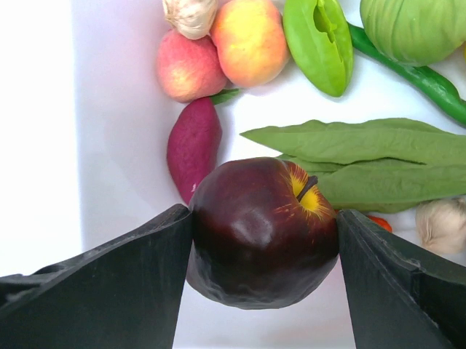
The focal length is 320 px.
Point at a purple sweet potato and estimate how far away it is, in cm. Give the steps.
Location: (194, 145)
Edges: (168, 144), (216, 154)
Apparent size = sqrt((216 - 168)^2 + (154 - 144)^2) = 49 px
Physical size: about 4.7 cm
Depth = focal length * physical size / apparent size = 320 * 4.7 / 49 = 30.7 cm
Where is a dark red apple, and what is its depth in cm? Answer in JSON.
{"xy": [255, 247], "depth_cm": 11.7}
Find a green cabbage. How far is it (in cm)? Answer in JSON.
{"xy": [427, 22], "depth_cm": 22.3}
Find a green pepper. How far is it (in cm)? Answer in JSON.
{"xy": [319, 40], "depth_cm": 27.1}
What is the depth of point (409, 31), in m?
0.230
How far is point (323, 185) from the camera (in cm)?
26.0
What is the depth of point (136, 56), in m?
0.278
